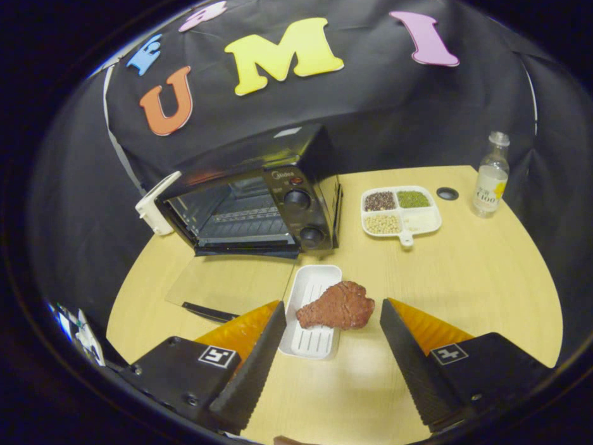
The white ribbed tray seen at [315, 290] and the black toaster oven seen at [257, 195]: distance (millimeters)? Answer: 336
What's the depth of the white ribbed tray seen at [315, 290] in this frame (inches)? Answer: 11.3
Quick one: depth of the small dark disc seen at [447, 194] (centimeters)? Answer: 37.9
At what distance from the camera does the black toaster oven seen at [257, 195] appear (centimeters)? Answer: 52.9
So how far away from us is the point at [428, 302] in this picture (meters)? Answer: 0.222
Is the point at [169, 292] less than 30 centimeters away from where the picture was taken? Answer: no
